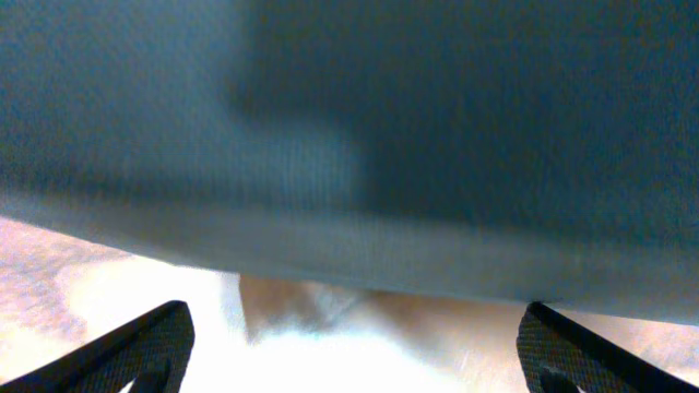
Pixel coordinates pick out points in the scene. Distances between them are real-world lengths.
The segment joining the spot at 497,313 and the spot at 15,321 has a length of 17 centimeters.
The scene depth at the spot at 466,340 is 12 centimeters.
In this image, the depth of the spot at 15,321 is roughly 12 centimeters.
Relative to the camera, the spot at 497,313 sits at a depth of 12 centimeters.
Given the spot at 516,331 and the spot at 614,355, the farther one from the lens is the spot at 516,331.
The distance from the spot at 516,331 to the spot at 416,354 is 3 centimeters.
Relative to the camera, the spot at 78,326 sits at a depth of 12 centimeters.
The spot at 416,354 is at a depth of 12 centimeters.
